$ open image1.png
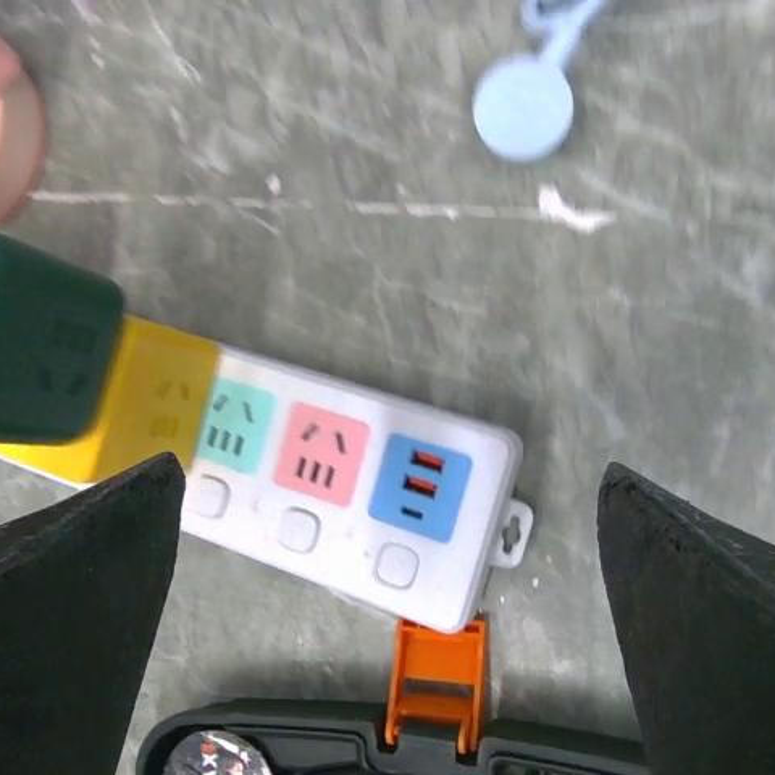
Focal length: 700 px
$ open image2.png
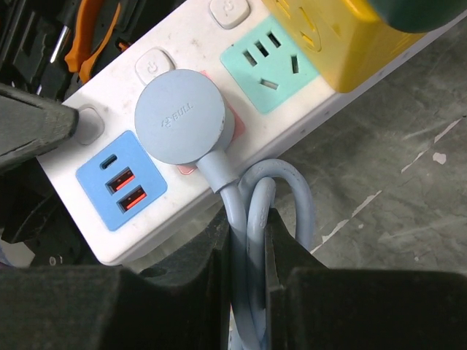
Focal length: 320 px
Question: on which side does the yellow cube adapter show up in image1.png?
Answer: Left

